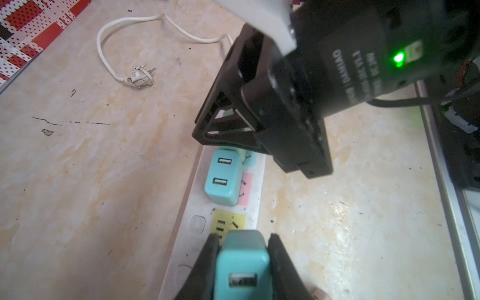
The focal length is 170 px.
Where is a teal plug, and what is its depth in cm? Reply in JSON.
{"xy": [243, 261], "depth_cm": 7.3}
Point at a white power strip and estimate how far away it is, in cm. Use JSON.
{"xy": [191, 228], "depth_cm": 17.1}
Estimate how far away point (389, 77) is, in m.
0.067
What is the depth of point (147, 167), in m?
0.233
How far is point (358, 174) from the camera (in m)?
0.213
